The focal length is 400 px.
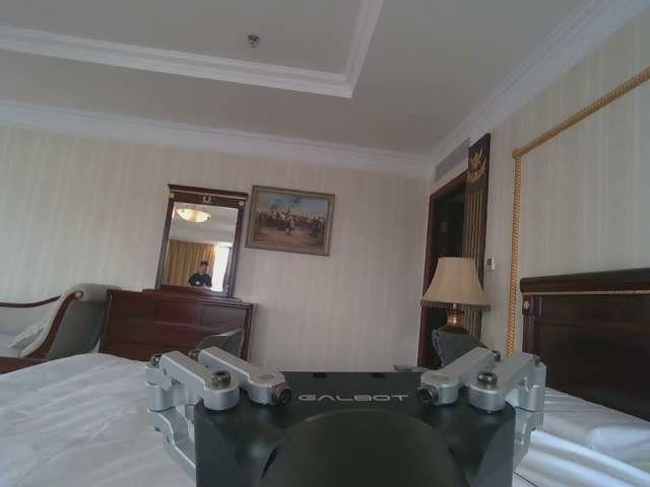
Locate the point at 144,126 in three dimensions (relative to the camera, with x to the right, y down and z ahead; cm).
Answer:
(-168.6, -116.1, 378.7)

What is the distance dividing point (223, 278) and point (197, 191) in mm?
856

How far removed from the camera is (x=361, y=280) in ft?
12.579

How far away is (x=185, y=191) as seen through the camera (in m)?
3.705

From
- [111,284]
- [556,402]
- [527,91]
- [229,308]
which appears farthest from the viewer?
[111,284]

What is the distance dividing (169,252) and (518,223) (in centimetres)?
290.6

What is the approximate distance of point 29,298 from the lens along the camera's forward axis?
3544 millimetres

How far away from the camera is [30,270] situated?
3.577 m

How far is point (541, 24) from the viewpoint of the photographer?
211.2 cm

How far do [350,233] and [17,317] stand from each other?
3.044 meters

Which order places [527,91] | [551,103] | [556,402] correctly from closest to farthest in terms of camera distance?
[556,402] → [551,103] → [527,91]

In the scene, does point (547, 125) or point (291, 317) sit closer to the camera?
point (547, 125)

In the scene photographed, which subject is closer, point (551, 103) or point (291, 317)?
point (551, 103)

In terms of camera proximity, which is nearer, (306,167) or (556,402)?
(556,402)

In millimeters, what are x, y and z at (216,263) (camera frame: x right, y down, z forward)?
(-968, 151, 3709)

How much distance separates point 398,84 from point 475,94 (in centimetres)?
56.4

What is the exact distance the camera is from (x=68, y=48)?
9.143ft

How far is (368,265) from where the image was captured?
12.666ft

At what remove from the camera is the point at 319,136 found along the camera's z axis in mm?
3784

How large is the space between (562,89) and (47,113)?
4.161 metres

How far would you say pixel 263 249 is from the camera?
3.789 meters

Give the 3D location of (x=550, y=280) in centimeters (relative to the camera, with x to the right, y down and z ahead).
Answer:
(110.9, 16.1, 190.4)

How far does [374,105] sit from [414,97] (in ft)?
1.056
